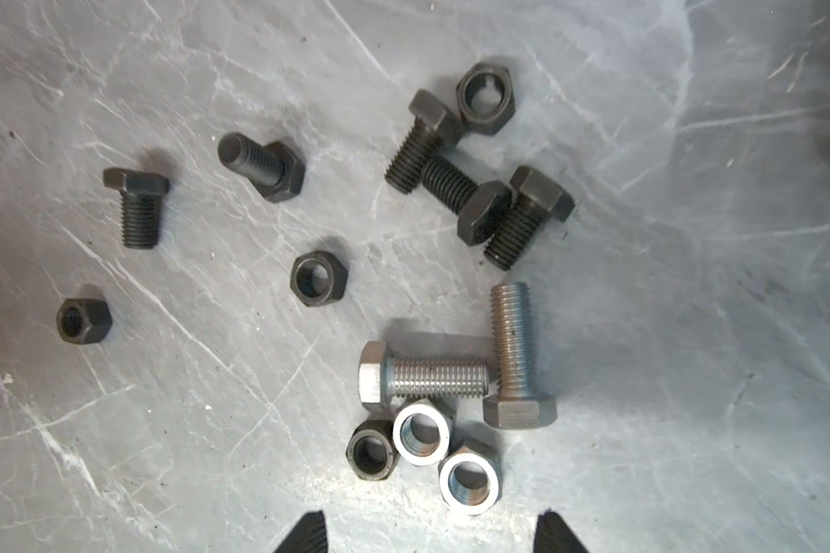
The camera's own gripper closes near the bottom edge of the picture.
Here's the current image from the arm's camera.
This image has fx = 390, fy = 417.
1. Is the gripper lined up with the dark hex nut at (x=486, y=73) to within 0.041 meters?
no
2. Should the TCP slide left or right to align with the black nut at (x=317, y=289)?
left
3. How do I reposition the tool tip sideways and up or down so it's aimed at the screw at (x=478, y=203)? Measure in meters.
0.019 meters to the right, 0.058 meters up
4. How far in the gripper's pointing direction does the dark hex nut at (x=486, y=73) lie beyond the fingertips? Measure in meters.
roughly 0.106 meters
